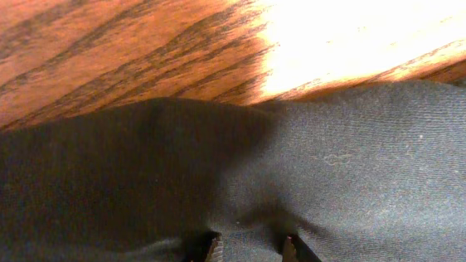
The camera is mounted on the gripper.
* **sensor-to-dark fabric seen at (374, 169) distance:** 9 cm
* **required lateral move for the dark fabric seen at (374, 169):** right
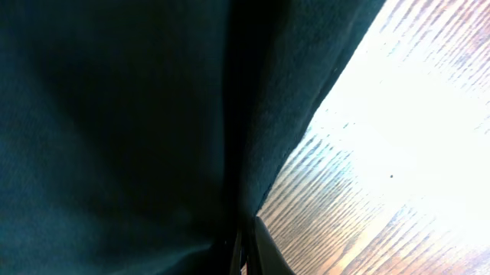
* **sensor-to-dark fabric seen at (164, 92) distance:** 8 cm
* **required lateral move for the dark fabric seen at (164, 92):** left
